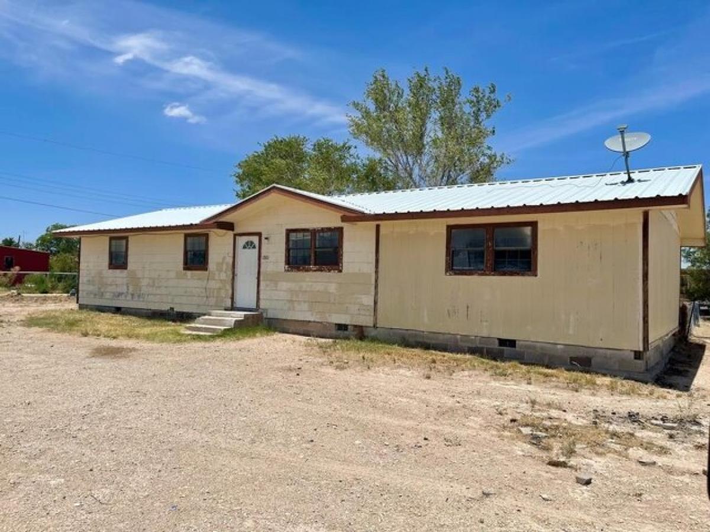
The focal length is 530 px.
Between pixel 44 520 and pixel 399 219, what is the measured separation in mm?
8888

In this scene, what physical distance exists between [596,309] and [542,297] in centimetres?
95

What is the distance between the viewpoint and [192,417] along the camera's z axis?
5648mm

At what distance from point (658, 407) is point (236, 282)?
1080 centimetres

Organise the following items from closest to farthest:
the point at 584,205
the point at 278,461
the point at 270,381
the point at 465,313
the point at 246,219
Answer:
the point at 278,461 → the point at 270,381 → the point at 584,205 → the point at 465,313 → the point at 246,219

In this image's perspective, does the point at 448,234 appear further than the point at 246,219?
No

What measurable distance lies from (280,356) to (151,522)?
22.1 feet

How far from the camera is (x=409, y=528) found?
330cm

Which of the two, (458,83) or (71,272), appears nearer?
(458,83)

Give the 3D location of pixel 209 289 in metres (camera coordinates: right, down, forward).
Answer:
(-4.23, 0.68, 15.30)

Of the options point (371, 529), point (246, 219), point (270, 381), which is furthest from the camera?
point (246, 219)

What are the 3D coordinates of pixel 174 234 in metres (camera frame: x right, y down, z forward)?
(-5.61, -0.97, 16.34)

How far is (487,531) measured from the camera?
3.29 meters

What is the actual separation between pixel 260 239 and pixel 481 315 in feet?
21.4

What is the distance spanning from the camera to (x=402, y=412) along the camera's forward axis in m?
6.12

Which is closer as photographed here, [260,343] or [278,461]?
[278,461]

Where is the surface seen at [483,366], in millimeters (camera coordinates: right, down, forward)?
(2282, 1787, 9359)

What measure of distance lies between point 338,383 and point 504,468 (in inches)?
141

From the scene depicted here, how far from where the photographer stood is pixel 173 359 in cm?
936

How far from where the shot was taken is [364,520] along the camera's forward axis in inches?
134

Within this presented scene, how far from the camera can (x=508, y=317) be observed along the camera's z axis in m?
10.3

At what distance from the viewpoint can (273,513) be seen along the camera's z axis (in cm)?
347

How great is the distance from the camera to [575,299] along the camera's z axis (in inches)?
378
